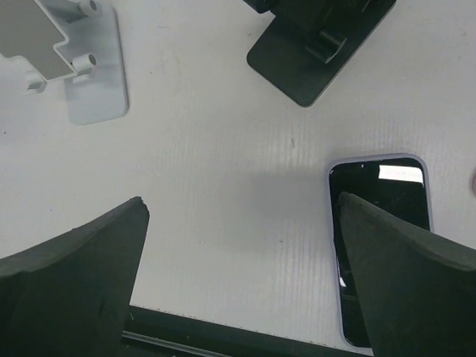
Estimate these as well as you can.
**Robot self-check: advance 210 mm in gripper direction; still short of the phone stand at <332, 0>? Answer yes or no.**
No.

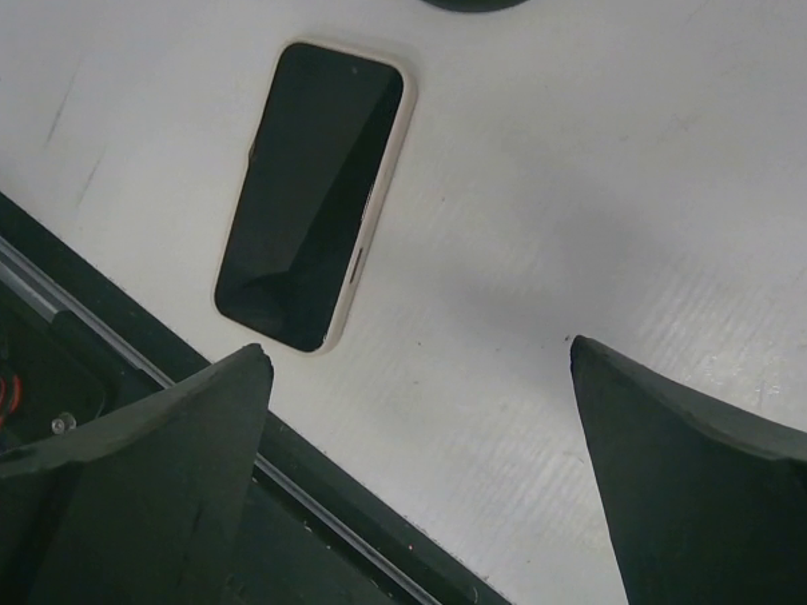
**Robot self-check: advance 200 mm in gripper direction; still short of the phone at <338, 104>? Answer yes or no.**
No.

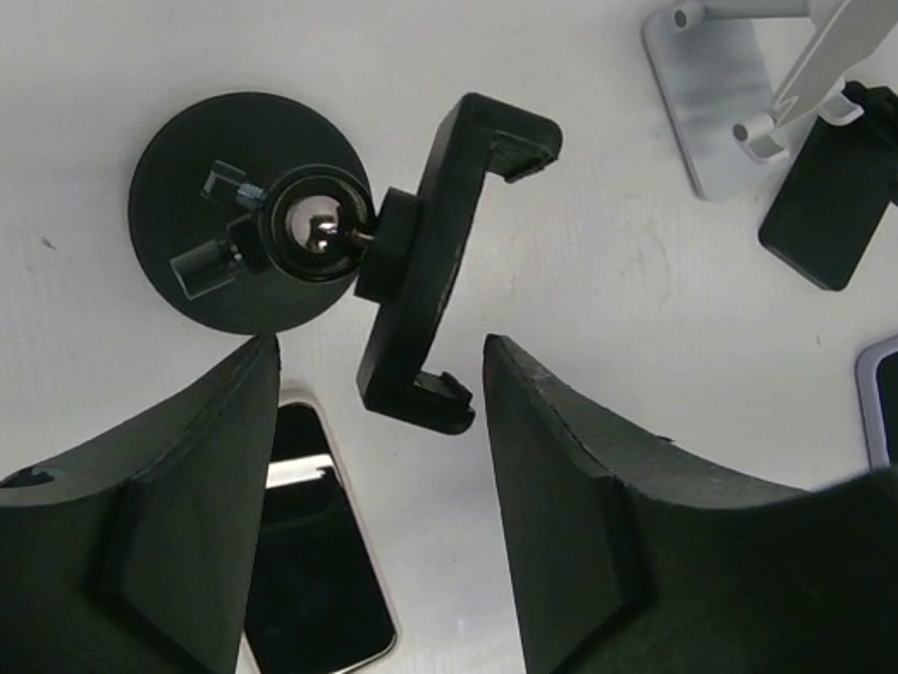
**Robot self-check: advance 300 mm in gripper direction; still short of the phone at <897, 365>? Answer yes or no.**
No.

